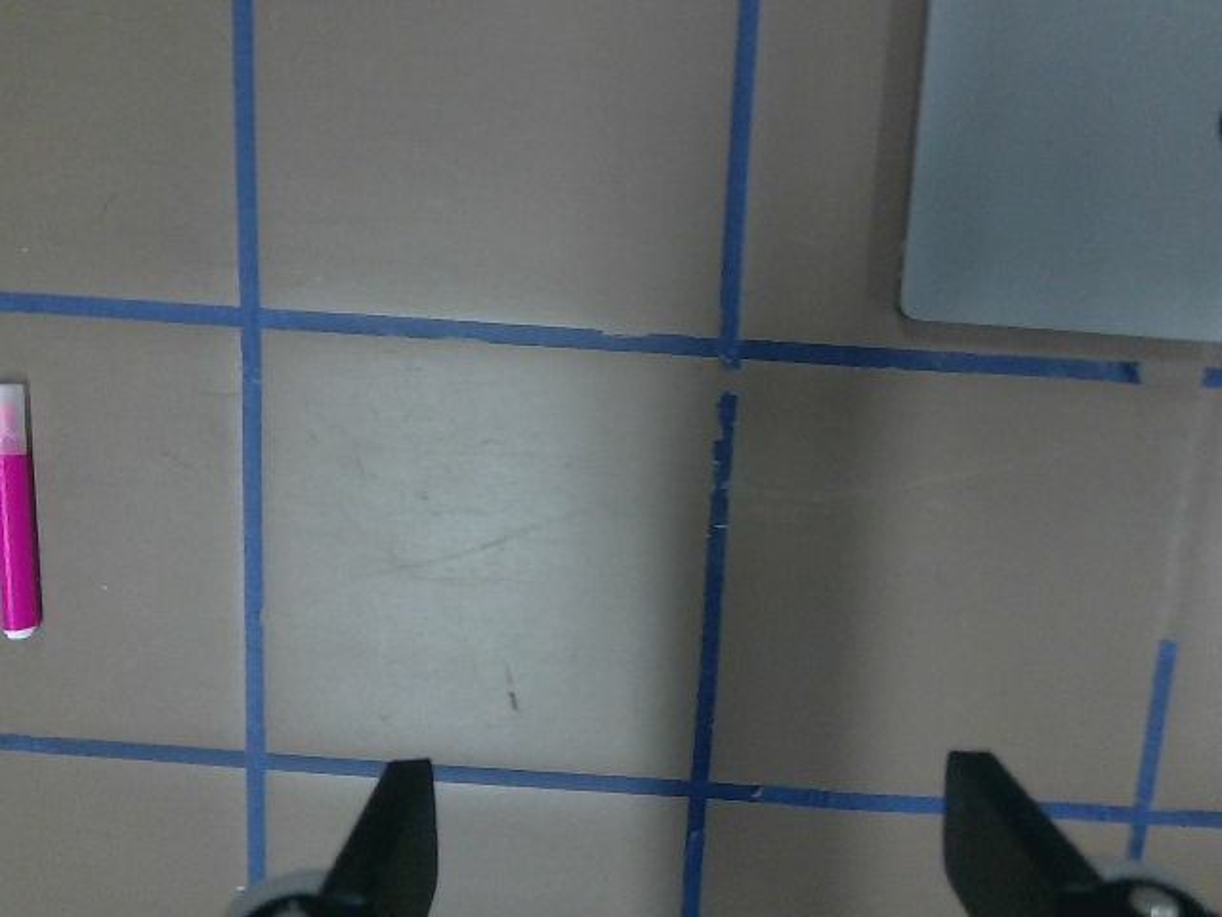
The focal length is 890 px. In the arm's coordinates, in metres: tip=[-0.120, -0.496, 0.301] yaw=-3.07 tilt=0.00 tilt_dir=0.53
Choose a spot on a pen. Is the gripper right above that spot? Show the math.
Pen: pixel (16, 509)
Going straight down, the gripper lands at: (646, 506)
Error right in the image ~ -0.325 m
Error up in the image ~ 0.005 m
Image right, in the arm's axes = (cos(yaw), sin(yaw)) = (cos(-3.07), sin(-3.07)) = (-0.997, -0.072)
Image up, in the arm's axes = (-sin(yaw), cos(yaw)) = (0.072, -0.997)
Move = error right * image right + error up * image up = -0.325 * (-0.997, -0.072) + 0.005 * (0.072, -0.997) = (0.324, 0.018) m
Target = tip + move = (-0.120, -0.496) + (0.324, 0.018) = (0.204, -0.478) m
Distance to move = sqrt(0.324**2 + 0.018**2) = 0.324 m
Lined up (within 0.02 m)? 0.324 >= 0.02, so no
